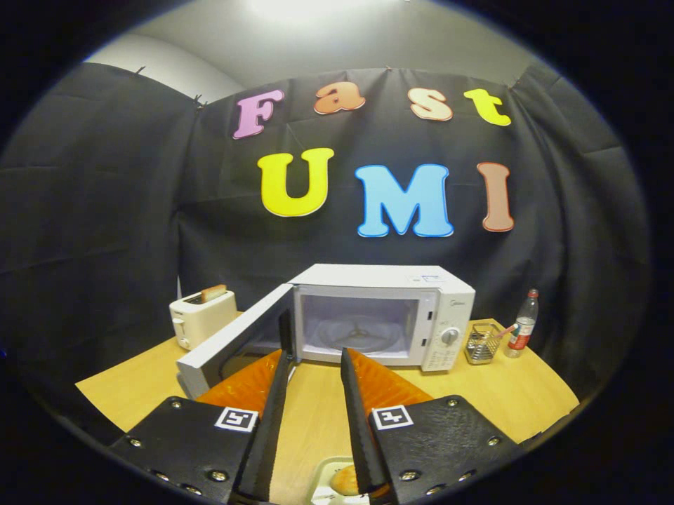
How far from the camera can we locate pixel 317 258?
0.853 m

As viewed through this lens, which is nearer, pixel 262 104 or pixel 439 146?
pixel 439 146

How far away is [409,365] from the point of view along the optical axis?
45.5cm

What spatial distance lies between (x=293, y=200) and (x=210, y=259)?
47.9 centimetres

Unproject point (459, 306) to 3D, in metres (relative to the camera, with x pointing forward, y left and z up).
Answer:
(0.395, -0.243, -0.118)

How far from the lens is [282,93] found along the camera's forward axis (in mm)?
853

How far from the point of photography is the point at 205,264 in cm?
91.5

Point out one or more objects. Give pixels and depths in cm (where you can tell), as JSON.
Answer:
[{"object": "white plate", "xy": [328, 468]}, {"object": "glass turntable", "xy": [357, 335]}, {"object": "small wire holder", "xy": [481, 344]}, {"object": "plastic bottle", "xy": [524, 324]}, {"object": "wooden table", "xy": [491, 396]}, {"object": "white microwave", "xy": [382, 280], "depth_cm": 48.5}]

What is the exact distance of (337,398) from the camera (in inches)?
14.80

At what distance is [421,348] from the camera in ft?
1.431

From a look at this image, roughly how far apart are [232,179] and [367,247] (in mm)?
670

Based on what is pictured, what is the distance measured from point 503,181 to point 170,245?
143.1 centimetres

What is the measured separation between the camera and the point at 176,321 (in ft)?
1.545

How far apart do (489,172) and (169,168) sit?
1.360m

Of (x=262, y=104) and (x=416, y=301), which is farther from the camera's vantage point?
(x=262, y=104)

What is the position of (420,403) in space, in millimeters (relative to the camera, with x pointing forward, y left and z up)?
(68, -36, -68)

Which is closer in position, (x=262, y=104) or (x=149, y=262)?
(x=149, y=262)

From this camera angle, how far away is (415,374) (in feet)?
1.441
